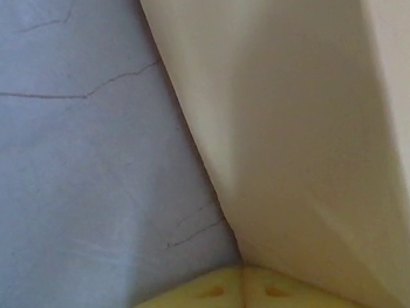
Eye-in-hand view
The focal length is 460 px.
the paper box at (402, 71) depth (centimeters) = 6.2
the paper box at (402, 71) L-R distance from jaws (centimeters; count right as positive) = 2.1
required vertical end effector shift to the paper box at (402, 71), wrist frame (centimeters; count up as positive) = 5.1
